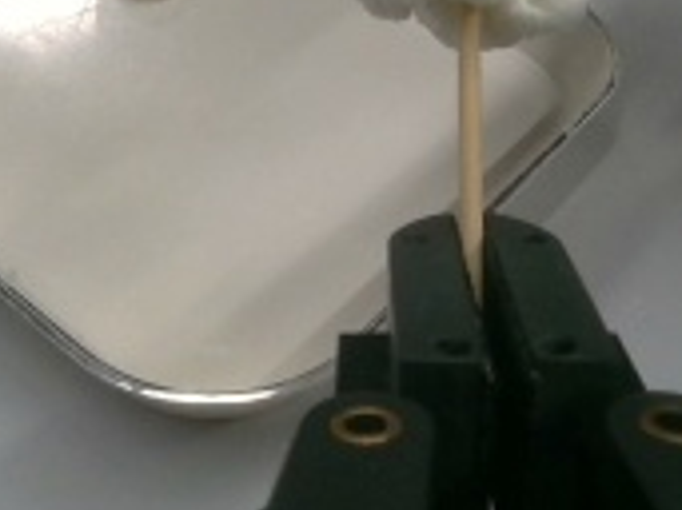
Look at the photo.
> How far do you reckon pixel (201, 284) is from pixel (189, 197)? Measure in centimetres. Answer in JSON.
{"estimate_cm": 2.2}
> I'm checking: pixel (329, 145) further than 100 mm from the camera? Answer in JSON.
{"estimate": true}
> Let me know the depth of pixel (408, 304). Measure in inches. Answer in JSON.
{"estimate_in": 3.4}
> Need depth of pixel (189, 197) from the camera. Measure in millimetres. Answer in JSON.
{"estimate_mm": 177}
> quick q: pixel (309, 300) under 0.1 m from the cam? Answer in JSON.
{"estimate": false}
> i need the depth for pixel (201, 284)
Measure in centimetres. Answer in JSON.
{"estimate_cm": 16.4}
